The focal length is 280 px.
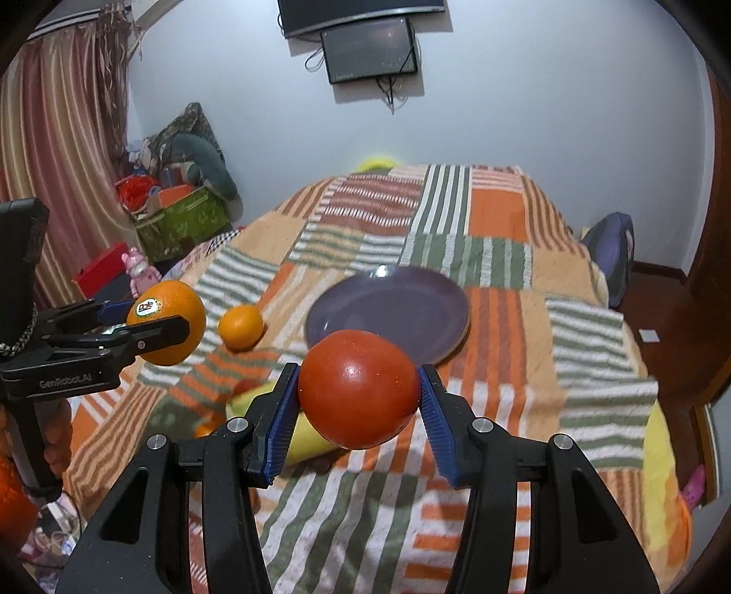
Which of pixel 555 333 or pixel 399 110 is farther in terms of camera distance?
pixel 399 110

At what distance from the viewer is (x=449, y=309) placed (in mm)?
320

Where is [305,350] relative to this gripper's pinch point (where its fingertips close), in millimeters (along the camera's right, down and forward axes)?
(-61, 19, 193)

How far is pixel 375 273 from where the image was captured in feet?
1.30

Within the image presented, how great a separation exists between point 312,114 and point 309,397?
56.78 inches

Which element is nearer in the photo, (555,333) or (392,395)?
(392,395)

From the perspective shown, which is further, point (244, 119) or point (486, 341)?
point (244, 119)

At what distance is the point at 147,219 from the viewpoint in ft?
4.02

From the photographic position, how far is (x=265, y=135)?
1.27 meters

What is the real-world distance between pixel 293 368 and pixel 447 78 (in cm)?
133.8

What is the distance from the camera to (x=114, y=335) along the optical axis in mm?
110

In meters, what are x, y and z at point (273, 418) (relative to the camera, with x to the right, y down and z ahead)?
(-0.025, 0.035, 0.077)

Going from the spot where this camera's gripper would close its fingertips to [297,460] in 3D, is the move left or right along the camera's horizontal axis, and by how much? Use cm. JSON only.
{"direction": "left", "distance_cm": 4.6}

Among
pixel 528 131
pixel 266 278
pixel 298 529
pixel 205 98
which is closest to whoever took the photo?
pixel 298 529

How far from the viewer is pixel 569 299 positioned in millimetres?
299

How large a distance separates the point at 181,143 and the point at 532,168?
186.8cm

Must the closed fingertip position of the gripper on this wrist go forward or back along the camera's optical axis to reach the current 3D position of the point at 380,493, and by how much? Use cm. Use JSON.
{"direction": "forward", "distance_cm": 4.6}

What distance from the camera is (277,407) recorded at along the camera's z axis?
0.271 feet

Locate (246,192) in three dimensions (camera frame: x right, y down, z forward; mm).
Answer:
(-670, -670, 1526)

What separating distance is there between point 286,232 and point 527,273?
17.40 inches

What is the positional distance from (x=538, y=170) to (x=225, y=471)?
1.48m

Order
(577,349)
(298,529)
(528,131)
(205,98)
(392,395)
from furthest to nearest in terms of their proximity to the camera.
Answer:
(205,98) > (528,131) > (577,349) > (298,529) > (392,395)

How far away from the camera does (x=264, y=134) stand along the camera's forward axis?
1265mm

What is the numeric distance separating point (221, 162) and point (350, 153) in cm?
75.7

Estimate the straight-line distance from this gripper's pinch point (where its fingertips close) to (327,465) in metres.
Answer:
0.12

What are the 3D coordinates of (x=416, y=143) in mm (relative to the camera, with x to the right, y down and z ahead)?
(274, -739, 1140)

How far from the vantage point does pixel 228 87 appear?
1.09 metres
